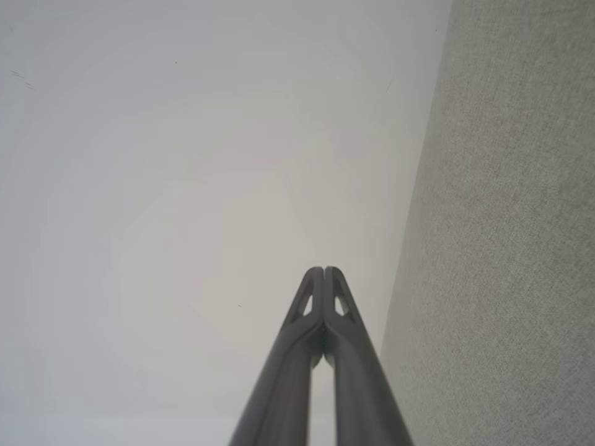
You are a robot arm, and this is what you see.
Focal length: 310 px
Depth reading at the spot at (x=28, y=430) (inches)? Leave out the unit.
31.8

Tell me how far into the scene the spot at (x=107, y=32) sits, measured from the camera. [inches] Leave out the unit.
16.9

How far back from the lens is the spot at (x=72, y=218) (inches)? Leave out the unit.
22.1

